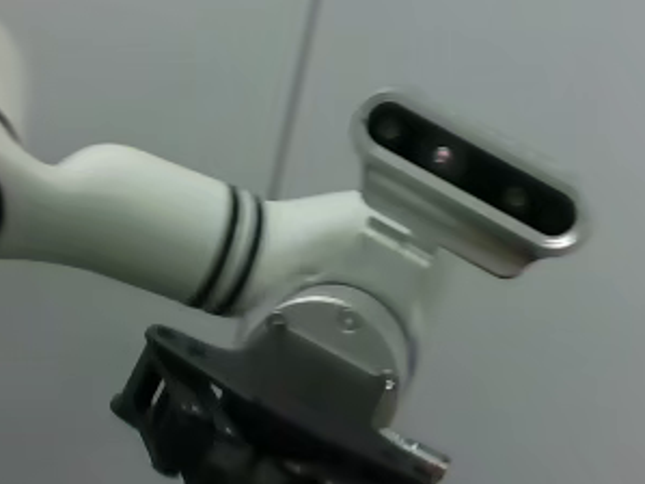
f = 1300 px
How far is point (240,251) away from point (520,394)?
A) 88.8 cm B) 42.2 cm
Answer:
B
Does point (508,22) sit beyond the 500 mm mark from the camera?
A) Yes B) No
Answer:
A
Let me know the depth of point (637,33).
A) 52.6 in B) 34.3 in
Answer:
B
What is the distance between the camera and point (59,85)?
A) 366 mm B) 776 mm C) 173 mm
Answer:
B
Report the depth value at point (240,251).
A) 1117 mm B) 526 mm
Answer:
B
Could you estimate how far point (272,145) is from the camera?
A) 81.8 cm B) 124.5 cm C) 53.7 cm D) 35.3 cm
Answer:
A
